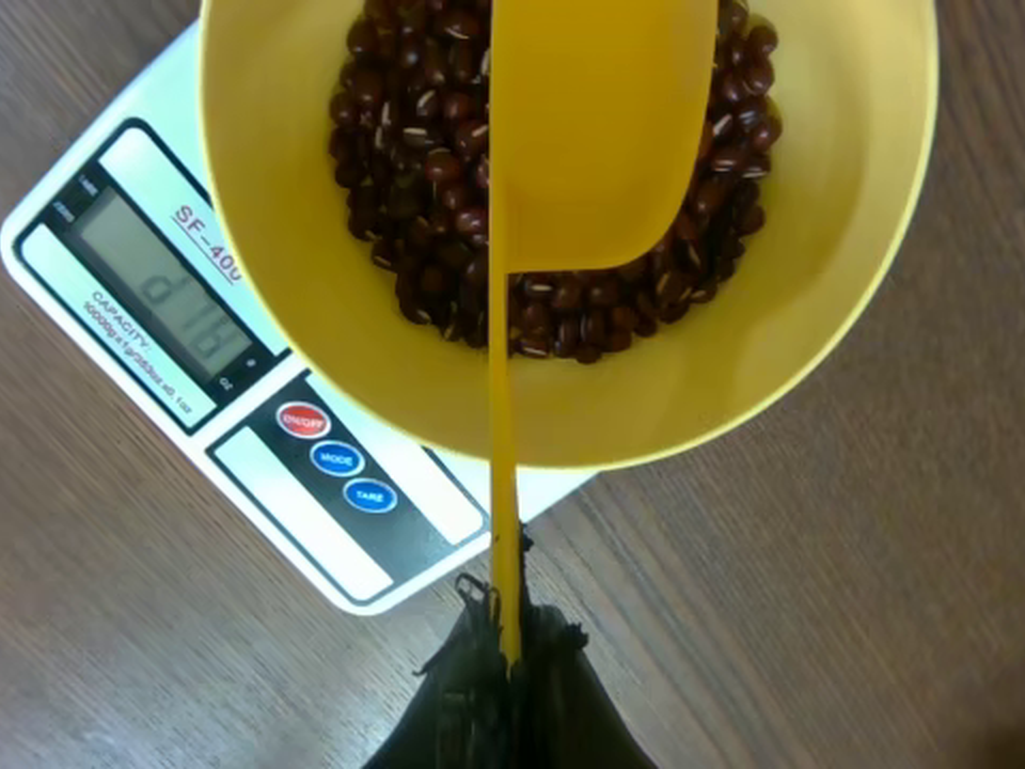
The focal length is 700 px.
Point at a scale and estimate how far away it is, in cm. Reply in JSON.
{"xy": [368, 503], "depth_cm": 20.2}
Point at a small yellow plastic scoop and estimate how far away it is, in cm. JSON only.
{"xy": [601, 77], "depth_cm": 13.5}
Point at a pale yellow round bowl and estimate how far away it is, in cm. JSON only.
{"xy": [620, 413], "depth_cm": 14.3}
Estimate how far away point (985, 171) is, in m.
0.195
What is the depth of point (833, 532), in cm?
22.7
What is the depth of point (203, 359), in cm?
19.1
